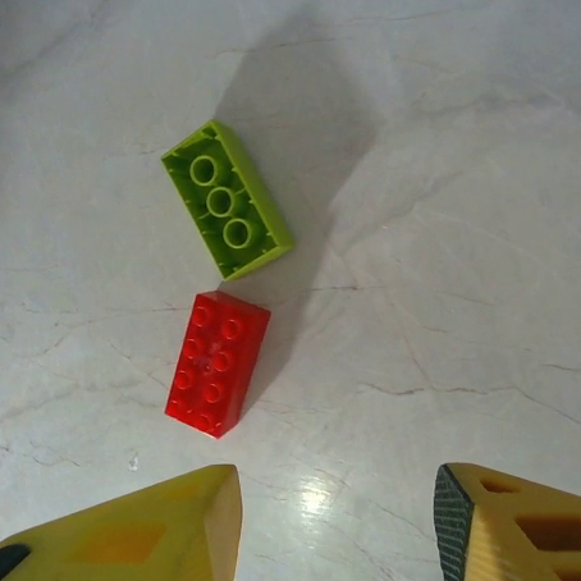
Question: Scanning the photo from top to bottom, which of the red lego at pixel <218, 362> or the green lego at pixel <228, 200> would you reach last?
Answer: The red lego.

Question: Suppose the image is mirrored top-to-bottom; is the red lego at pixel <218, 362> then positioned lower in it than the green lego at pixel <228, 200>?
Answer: No.

